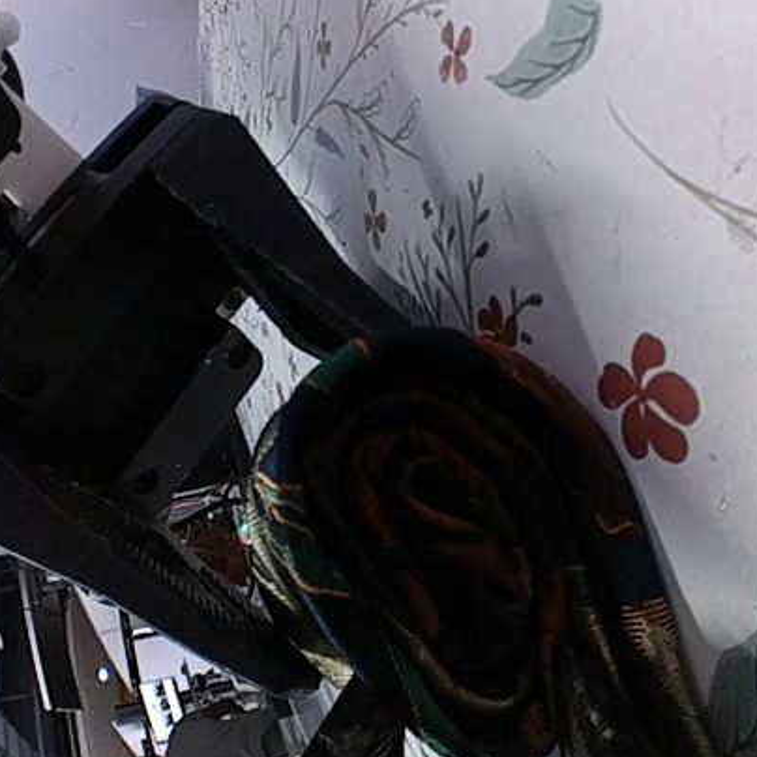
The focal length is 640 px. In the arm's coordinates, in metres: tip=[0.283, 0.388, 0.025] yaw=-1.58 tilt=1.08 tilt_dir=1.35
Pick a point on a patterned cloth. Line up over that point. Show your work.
Patterned cloth: pixel (454, 523)
Where the gripper would land: (564, 632)
Gap right in the picture ≈ -0.004 m
Gap up in the picture ≈ 0.027 m
Picture right, in the arm's axes = (cos(yaw), sin(yaw)) = (cos(-1.58), sin(-1.58)) = (-0.009, -1.000)
Picture up, in the arm's axes = (-sin(yaw), cos(yaw)) = (1.000, -0.009)
Move = gap right * picture right + gap up * picture up = -0.004 * (-0.009, -1.000) + 0.027 * (1.000, -0.009) = (0.027, 0.004) m
Goal = tip + move = (0.283, 0.388) + (0.027, 0.004) = (0.310, 0.392) m
Length of the move = sqrt(0.027^2 + 0.004^2) = 0.027 m
Lined up already (within 0.02 m)? 0.027 >= 0.02, so no
